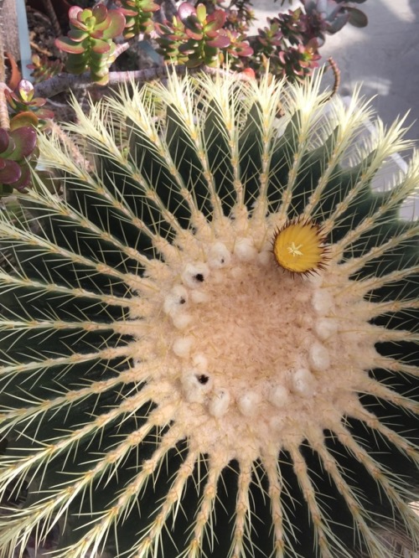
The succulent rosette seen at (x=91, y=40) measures 2.4 inches across.
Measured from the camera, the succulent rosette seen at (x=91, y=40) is 32.0 inches away.
